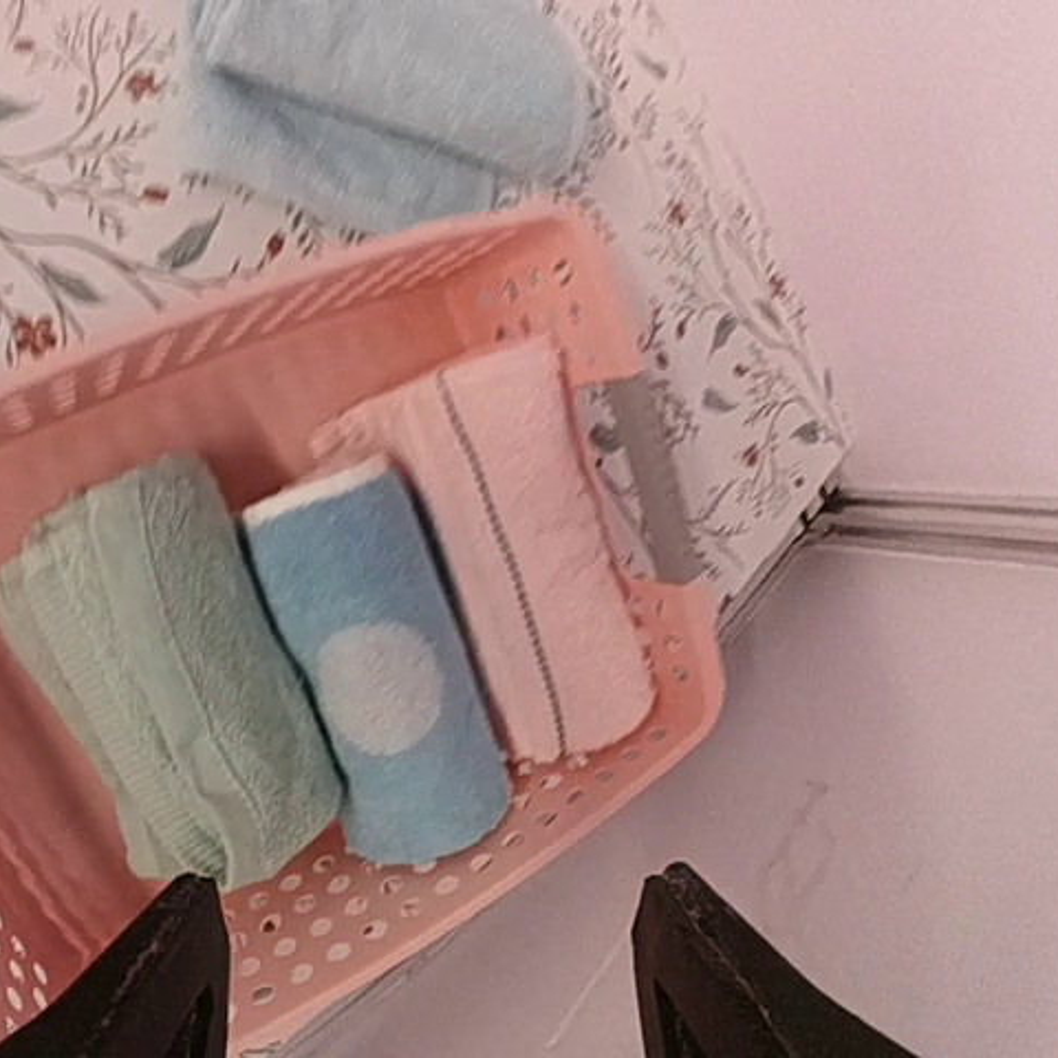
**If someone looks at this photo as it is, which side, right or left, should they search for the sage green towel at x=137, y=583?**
left

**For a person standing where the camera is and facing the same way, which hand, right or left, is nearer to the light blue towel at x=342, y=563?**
left

